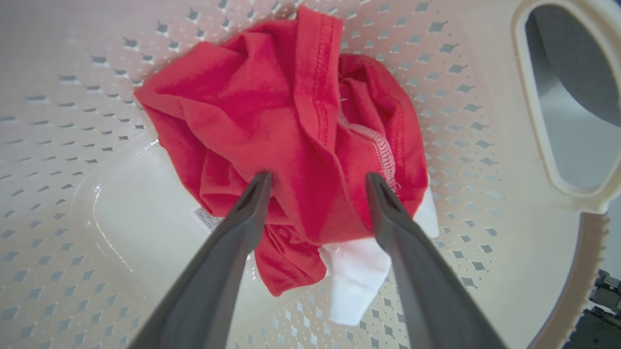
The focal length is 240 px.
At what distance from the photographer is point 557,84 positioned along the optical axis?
29.0cm

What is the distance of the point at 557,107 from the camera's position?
29.8cm

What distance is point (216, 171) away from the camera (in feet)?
0.452

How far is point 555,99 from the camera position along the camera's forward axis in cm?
29.3

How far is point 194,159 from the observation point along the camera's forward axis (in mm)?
147
